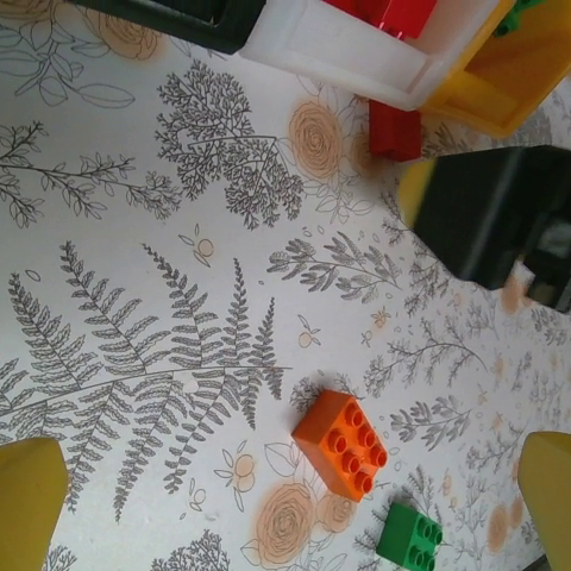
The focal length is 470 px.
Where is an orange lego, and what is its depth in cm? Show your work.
Pixel: (344, 444)
Endpoints: (313, 402), (372, 487)
Size in pixels = √((372 - 313)² + (487 - 402)²) = 103 px
True size ≈ 5.3 cm
Distance from the camera = focal length · true size / size in pixels = 470 · 5.3 / 103 = 24.2 cm
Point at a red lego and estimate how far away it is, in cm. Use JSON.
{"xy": [394, 129], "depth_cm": 26.6}
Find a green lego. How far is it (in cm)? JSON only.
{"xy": [409, 538], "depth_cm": 26.9}
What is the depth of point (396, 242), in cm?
29.2
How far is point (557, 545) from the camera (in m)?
0.083
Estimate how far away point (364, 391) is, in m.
0.269
